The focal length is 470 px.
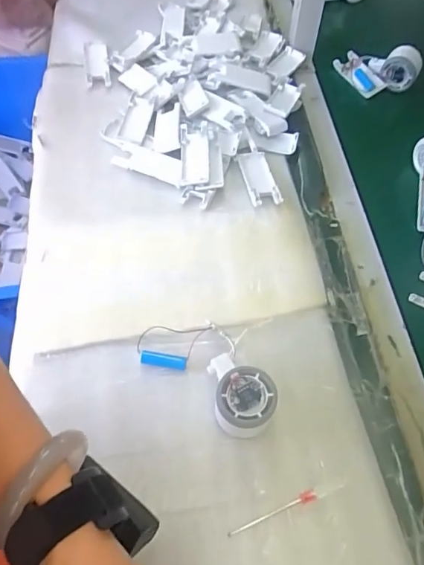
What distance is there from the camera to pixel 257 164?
680mm

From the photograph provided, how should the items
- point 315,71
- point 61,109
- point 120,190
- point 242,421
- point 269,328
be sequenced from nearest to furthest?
point 242,421
point 269,328
point 120,190
point 61,109
point 315,71

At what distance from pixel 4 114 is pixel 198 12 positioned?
44.5 cm

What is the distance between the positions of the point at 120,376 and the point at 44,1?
74.6 centimetres

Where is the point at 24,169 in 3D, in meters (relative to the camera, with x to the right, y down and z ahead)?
(-0.419, -0.255, 1.060)

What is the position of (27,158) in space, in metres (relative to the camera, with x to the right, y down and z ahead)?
(-0.407, -0.274, 1.044)

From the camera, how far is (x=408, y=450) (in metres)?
0.477

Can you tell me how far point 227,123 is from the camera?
68.9cm

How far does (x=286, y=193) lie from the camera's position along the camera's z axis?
649 mm

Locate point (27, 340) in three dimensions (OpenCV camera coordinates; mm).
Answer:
(-198, 62, 512)

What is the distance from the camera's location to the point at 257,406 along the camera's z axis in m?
0.447

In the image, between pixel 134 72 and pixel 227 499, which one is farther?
pixel 134 72

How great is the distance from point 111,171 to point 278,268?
270mm

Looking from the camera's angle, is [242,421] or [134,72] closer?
[242,421]

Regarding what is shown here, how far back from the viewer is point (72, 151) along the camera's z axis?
0.662 meters

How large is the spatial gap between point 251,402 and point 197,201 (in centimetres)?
29.4

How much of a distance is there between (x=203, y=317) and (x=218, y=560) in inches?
9.40

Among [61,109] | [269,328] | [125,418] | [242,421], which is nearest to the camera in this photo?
[242,421]

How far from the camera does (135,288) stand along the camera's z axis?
1.826 feet

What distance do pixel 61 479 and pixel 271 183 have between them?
0.482 metres

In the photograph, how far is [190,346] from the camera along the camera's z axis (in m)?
0.523

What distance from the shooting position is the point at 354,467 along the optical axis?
1.519ft

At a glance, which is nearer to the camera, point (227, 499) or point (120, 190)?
point (227, 499)
